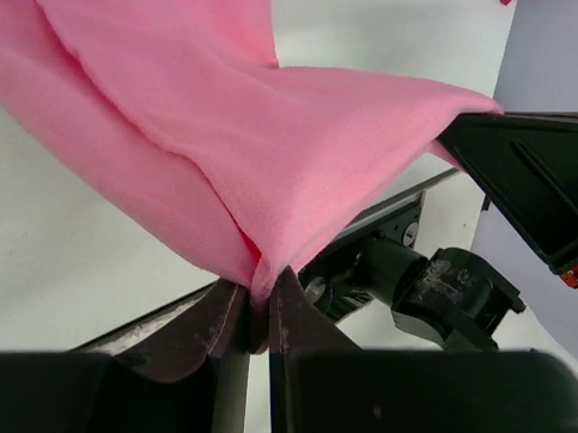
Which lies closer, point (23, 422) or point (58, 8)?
point (23, 422)

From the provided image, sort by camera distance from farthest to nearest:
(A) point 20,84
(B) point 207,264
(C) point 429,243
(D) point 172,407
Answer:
(C) point 429,243 → (A) point 20,84 → (B) point 207,264 → (D) point 172,407

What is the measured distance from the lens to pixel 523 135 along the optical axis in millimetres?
205

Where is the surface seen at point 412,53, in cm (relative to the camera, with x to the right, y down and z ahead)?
(11.2, -14.9, 42.7)

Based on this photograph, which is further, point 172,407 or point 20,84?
point 20,84

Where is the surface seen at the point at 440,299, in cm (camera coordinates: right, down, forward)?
(12.8, 7.0, 39.7)

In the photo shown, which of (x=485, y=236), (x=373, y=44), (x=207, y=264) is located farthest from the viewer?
(x=485, y=236)

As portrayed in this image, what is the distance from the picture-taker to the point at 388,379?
0.108 ft

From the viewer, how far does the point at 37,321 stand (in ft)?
0.875

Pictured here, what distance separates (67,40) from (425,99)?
0.500 feet

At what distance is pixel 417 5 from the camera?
0.405 m

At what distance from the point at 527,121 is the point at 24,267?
26.0cm

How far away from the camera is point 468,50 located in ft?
1.637

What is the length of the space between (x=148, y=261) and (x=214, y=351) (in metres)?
0.240

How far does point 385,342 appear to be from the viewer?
65.1cm

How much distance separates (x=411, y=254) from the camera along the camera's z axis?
459 mm

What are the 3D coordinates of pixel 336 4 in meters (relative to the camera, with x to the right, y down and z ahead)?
(0.034, -0.153, 0.338)

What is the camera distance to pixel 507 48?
61.9 centimetres

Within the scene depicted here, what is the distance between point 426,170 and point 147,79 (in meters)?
0.397

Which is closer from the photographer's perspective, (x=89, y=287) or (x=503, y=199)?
(x=503, y=199)

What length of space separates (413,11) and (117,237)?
0.310 m

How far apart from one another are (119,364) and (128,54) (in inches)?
7.76

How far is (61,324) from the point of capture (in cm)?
27.9
